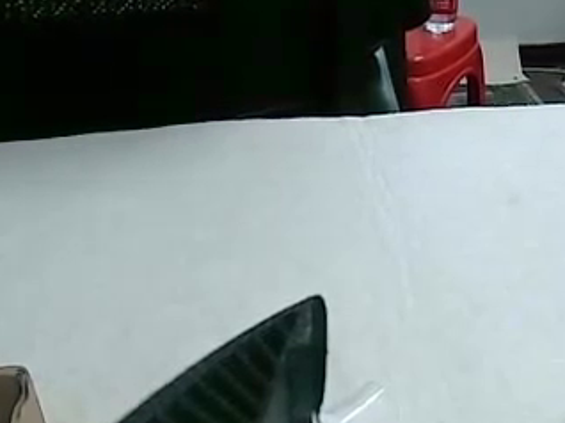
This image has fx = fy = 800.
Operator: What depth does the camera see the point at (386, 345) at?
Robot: 35.9 centimetres.
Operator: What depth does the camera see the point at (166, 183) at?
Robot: 48.9 centimetres.
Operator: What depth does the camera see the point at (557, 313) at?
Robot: 37.0 centimetres.
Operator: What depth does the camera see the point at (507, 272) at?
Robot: 39.7 centimetres.
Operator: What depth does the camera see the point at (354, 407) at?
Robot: 32.5 centimetres.
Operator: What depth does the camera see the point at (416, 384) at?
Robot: 33.9 centimetres.
